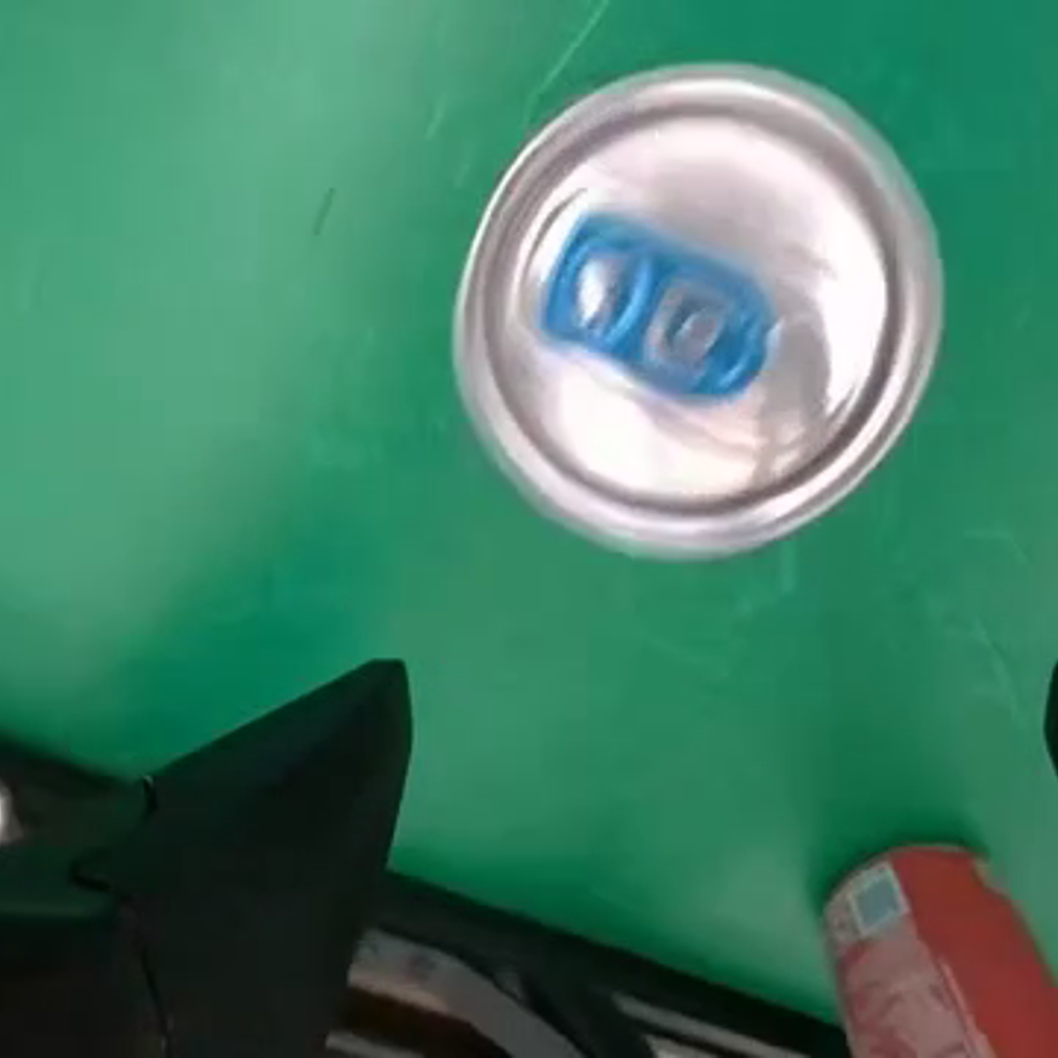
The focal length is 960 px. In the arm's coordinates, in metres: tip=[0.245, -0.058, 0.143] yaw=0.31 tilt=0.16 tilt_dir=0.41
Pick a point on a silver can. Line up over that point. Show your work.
Silver can: at (700, 307)
Spot straight below the gripper: (595, 430)
Error right in the picture ≈ 0.027 m
Error up in the picture ≈ 0.031 m
Picture right, in the arm's axes = (cos(yaw), sin(yaw)) = (cos(0.31), sin(0.31)) = (0.952, 0.305)
Picture up, in the arm's axes = (-sin(yaw), cos(yaw)) = (-0.305, 0.952)
Move = error right × picture right + error up × picture up = 0.027 × (0.952, 0.305) + 0.031 × (-0.305, 0.952) = (0.016, 0.038) m
Goal = tip + move = (0.245, -0.058) + (0.016, 0.038) = (0.261, -0.020) m
Length of the move = √(0.016² + 0.038²) = 0.041 m
Lined up already (within 0.02 m)? 0.041 ≥ 0.02, so no
